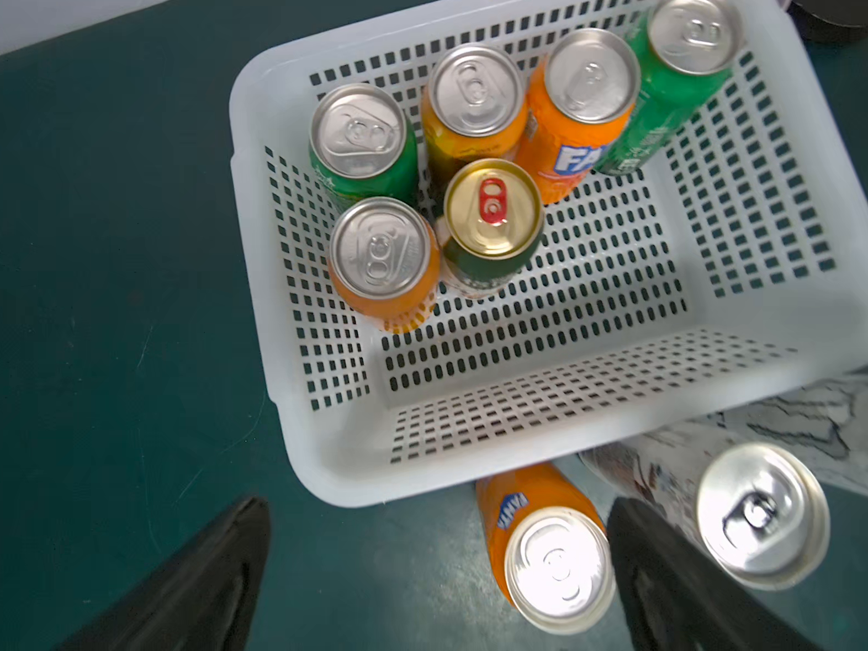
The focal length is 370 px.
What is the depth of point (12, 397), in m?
0.314
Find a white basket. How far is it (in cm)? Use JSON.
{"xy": [704, 288], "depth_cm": 29.3}
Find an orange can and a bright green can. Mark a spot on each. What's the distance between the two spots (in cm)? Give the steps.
Orange can: at (582, 93), depth ≈ 20.6 cm
Bright green can: at (361, 143), depth ≈ 20.7 cm
Offset across the image ≈ 12.5 cm
Depth offset = 20.7 - 20.6 = 0.1 cm
Distance = sqrt(offset across the image^2 + depth offset^2) = sqrt(12.5^2 + 0.1^2) = 12.5 cm
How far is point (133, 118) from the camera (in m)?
0.344
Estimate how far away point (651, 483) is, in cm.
18.5
